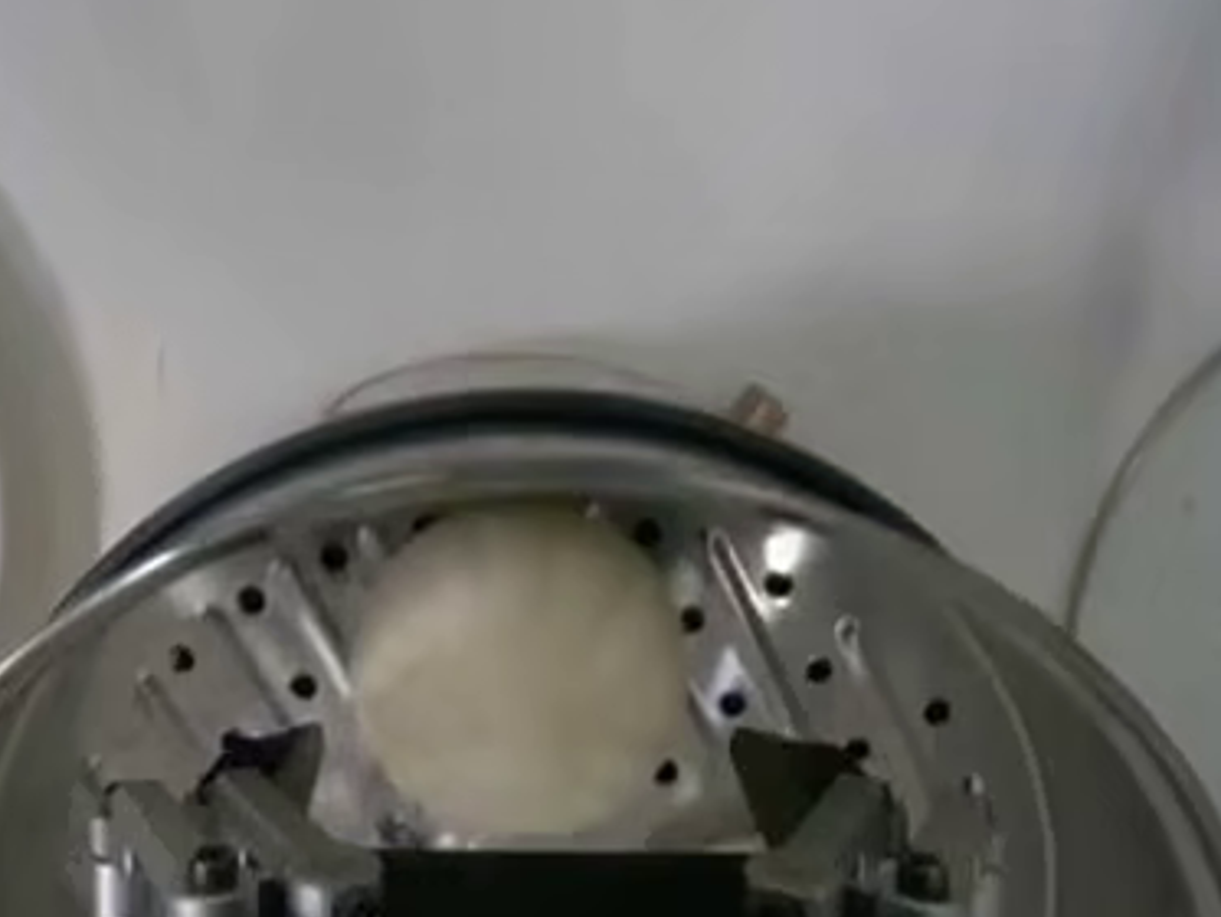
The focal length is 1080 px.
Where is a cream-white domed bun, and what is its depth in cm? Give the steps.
Location: (522, 653)
Edges: (351, 673), (682, 673)
Span in pixels = 682 − 351 = 331 px
Actual span ≈ 7.2 cm
Depth = focal length × actual span / span in pixels = 1080 × 7.2 / 331 = 23.5 cm
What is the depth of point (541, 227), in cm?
38.2
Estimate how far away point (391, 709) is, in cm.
23.0
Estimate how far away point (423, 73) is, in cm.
36.8
